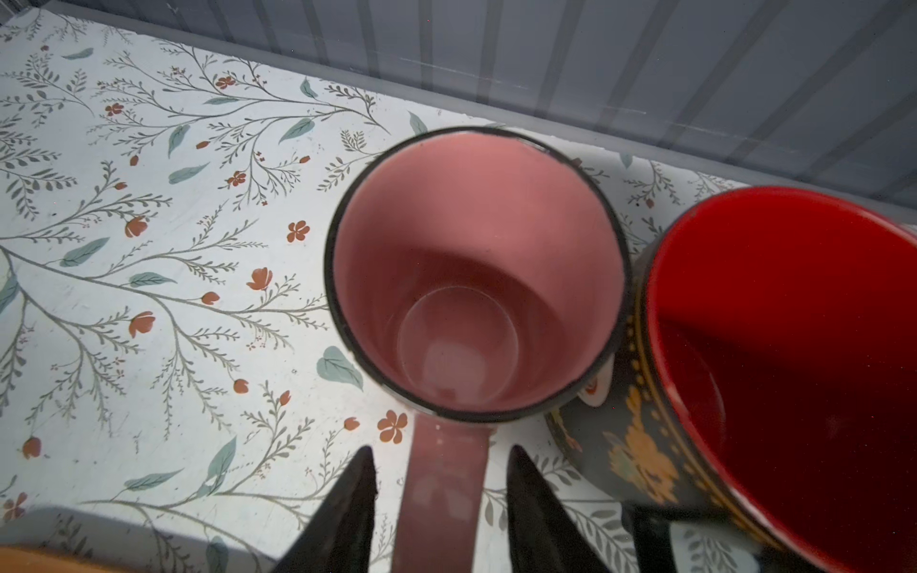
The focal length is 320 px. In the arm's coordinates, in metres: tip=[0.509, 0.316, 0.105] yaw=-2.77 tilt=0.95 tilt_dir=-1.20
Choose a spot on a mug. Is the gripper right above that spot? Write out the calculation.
Mug: pixel (482, 209)
Going straight down, the gripper lands at: (438, 462)
Gap right in the image ≈ 0.016 m
Gap up in the image ≈ 0.080 m
Image right, in the arm's axes = (cos(yaw), sin(yaw)) = (cos(-2.77), sin(-2.77)) = (-0.932, -0.363)
Image up, in the arm's axes = (-sin(yaw), cos(yaw)) = (0.363, -0.932)
Move = gap right * image right + gap up * image up = 0.016 * (-0.932, -0.363) + 0.080 * (0.363, -0.932) = (0.014, -0.080) m
New position = tip + move = (0.509, 0.316) + (0.014, -0.080) = (0.523, 0.236) m
Length of the move = sqrt(0.014^2 + (-0.080)^2) = 0.081 m
Lined up (within 0.02 m)? 0.081 >= 0.02, so no
